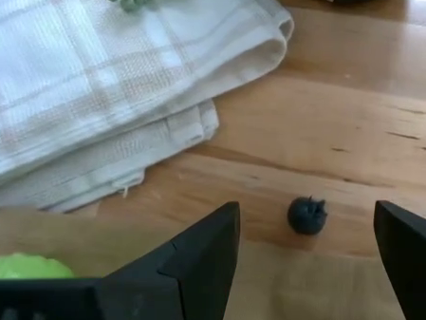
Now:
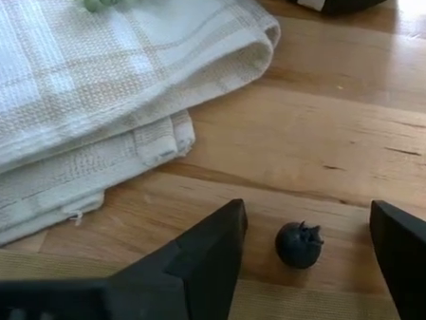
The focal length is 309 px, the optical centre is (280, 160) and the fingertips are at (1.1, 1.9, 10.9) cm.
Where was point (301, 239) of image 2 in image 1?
[309, 211]
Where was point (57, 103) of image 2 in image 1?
[105, 96]
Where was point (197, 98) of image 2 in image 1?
[220, 88]
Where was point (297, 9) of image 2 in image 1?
out of view
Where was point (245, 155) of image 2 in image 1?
[262, 138]
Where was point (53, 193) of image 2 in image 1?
[105, 170]
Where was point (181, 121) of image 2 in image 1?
[207, 108]
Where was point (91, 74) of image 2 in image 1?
[131, 69]
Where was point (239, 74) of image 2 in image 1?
[256, 66]
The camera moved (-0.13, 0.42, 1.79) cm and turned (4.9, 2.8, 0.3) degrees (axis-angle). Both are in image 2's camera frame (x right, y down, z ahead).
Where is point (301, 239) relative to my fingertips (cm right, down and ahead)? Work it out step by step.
Same point in image 1: (309, 211)
Lens distortion: small
Without the rotation = (309, 211) rotated by (-4.9, -2.8, -0.3) degrees = (295, 238)
Parallax in x = 295 - 301 = -6 px, too small to triangulate
Estimated depth ≈ 10.1 cm
Right of the camera = (x - centre x) · depth / focal length = (301 - 280) · 10.1 / 309 = 0.7 cm
Down from the camera = (y - centre y) · depth / focal length = (239 - 160) · 10.1 / 309 = 2.6 cm
Offset = (right, down, depth) - fingertips = (0.7, 2.6, 10.1) - (1.1, 1.9, 10.9) = (-0.4, 0.7, -0.8) cm
Between the fingers? yes
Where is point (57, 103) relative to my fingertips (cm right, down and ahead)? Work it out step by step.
Same point in image 1: (105, 96)
Lens distortion: small
Without the rotation = (105, 96) rotated by (-4.9, -2.8, -0.3) degrees = (87, 123)
Parallax in x = 87 - 57 = 30 px
Pixels from centre = 87 - 280 = -193 px
Depth = (focal length · move right - pixels from centre · move ahead) / parallax = (309 · (-0.13) - (-193) · 1.79) / 30 = (-40.17 - (-345.47)) / 30 = 305.3 / 30 = 10.2 cm
Right of the camera = (x - centre x) · depth / focal length = (57 - 280) · 10.2 / 309 = -7.4 cm
Down from the camera = (y - centre y) · depth / focal length = (103 - 160) · 10.2 / 309 = -1.9 cm
Offset = (right, down, depth) - fingertips = (-7.4, -1.9, 10.2) - (1.1, 1.9, 10.9) = (-8.5, -3.8, -0.7) cm
Between the fingers? no
